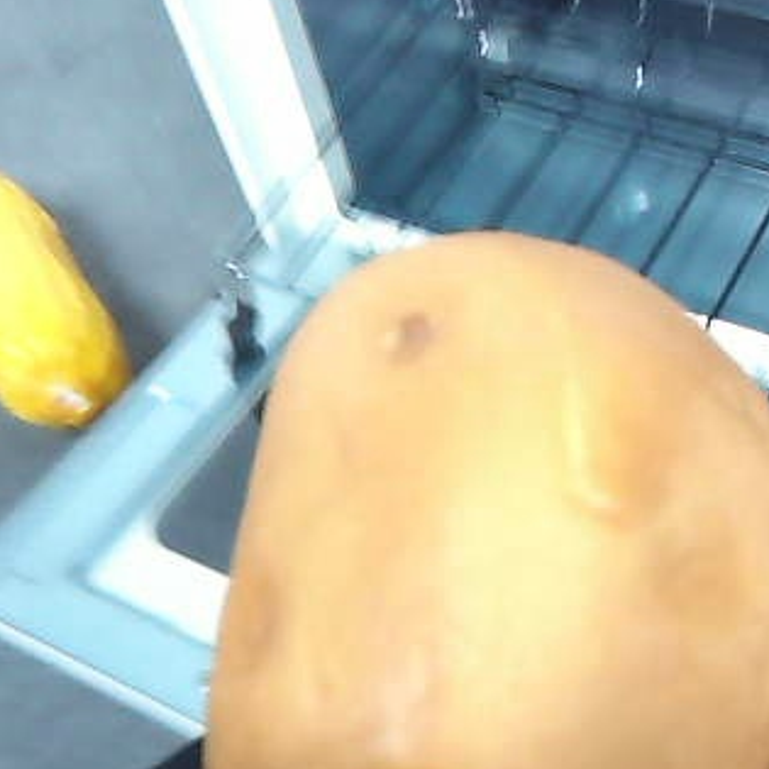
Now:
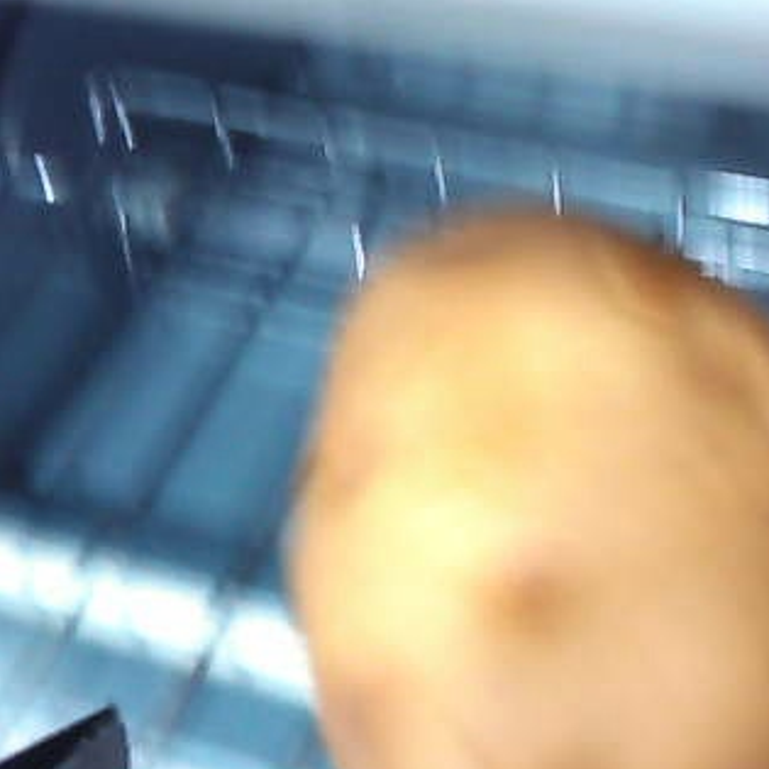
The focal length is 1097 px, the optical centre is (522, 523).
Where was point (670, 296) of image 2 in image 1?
moved
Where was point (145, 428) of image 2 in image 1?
[486, 187]
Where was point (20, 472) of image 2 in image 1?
[412, 204]
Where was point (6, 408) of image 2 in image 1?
[410, 162]
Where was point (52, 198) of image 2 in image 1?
[448, 36]
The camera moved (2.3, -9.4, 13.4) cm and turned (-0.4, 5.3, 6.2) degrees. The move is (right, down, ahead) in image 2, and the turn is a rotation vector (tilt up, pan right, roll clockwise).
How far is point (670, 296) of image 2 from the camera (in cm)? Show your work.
Same point in image 1: it moved, so can't triangulate
Depth by eye ~ 12.5 cm
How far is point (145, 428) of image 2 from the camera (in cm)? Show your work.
Same point in image 1: (486, 187)
Lens distortion: small
With the camera's turn undone = (486, 187) rotated by (0.4, -5.3, -6.2) degrees = (347, 187)
Disparity in y = 187 - 428 = -241 px
Pixels from centre = 187 - 523 = -336 px
Depth = (focal length * move down - pixels from centre * move ahead) / disparity = (1097 * (-9.4) - (-336) * 13.4) / (-241) = (-10311.8 - (-4502.4)) / (-241) = -5809.4 / (-241) = 24.1 cm
